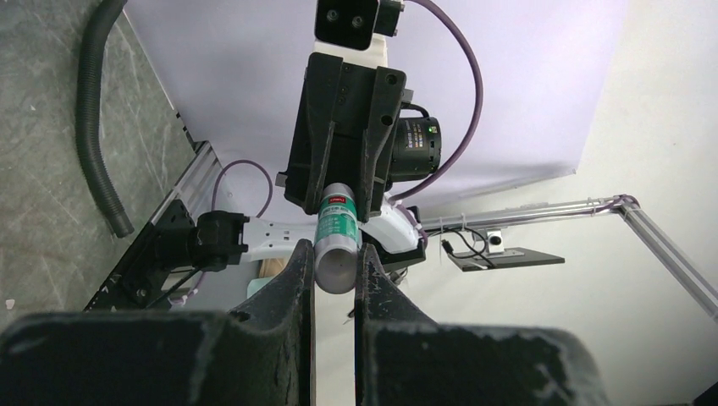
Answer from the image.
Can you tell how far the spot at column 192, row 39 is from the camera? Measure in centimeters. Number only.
66.8
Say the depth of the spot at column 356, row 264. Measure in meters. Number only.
0.131
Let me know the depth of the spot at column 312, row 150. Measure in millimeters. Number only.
205
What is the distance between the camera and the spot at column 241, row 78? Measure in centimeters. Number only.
71.1
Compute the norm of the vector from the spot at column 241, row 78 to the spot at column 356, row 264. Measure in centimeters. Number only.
67.8
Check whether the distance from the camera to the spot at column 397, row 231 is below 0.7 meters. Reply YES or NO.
YES
